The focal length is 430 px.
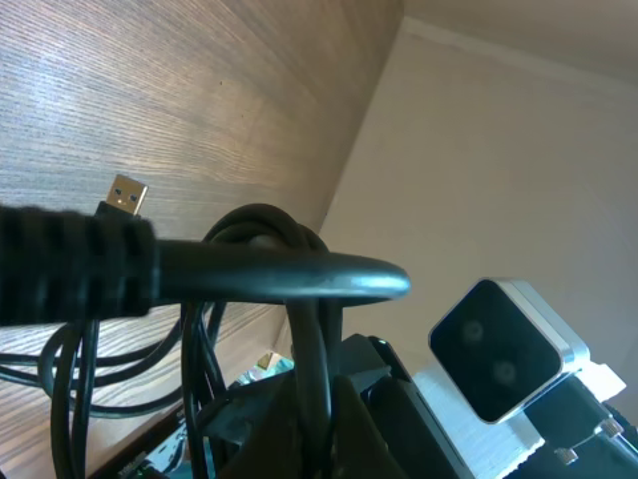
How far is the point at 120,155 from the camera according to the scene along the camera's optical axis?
1.034 feet

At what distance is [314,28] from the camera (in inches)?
20.49

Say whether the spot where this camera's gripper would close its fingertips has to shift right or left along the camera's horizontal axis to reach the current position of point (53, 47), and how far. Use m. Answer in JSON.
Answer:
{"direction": "left", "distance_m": 0.146}

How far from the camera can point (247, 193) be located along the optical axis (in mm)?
542

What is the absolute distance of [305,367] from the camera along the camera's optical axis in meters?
0.079

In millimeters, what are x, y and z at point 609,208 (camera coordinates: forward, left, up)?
(807, -549, 59)

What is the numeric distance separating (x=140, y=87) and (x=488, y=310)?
10.84 inches

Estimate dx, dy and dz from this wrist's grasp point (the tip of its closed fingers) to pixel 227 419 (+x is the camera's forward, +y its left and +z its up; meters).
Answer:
(0.045, 0.029, -0.025)

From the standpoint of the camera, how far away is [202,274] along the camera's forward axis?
64mm

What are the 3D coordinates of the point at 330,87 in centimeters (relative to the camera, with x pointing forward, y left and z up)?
(64.9, -1.7, 22.9)

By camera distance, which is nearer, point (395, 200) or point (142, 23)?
point (142, 23)

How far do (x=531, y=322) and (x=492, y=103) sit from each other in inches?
31.39

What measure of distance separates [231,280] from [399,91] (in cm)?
89.3

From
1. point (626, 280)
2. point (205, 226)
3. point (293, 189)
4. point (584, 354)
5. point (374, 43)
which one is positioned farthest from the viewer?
point (626, 280)

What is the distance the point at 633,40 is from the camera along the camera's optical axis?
0.645 meters

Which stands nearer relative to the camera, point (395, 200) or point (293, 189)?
point (293, 189)

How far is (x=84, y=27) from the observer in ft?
0.814

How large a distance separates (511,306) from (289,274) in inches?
4.41

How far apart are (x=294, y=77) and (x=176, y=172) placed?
220 millimetres

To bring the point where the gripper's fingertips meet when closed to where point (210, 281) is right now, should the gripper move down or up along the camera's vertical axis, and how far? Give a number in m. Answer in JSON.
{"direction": "up", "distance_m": 0.028}

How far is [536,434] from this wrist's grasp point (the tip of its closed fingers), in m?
0.106

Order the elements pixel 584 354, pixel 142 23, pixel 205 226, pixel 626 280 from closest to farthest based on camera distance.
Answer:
pixel 584 354, pixel 142 23, pixel 205 226, pixel 626 280

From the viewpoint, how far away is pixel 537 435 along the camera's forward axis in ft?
0.508

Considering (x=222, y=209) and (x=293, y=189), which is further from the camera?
(x=293, y=189)

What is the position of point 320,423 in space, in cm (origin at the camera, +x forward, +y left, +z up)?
(7.5, 0.0, -3.2)

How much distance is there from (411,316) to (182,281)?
899 mm

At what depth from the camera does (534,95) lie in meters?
0.821
